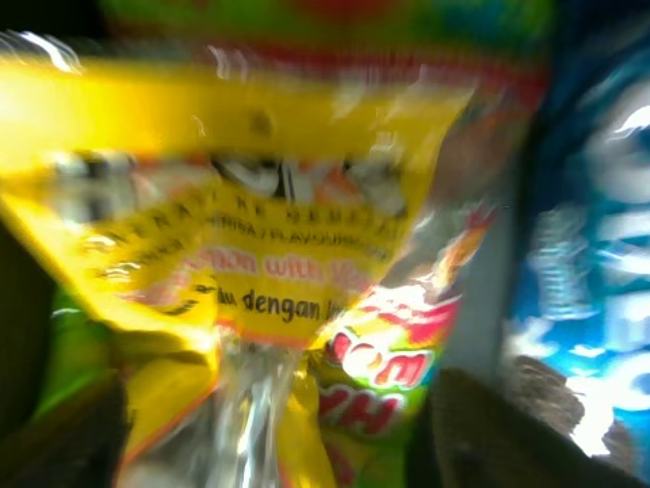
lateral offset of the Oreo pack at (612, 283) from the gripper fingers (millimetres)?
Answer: 90 mm to the right
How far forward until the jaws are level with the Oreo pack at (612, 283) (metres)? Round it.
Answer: 0.03 m
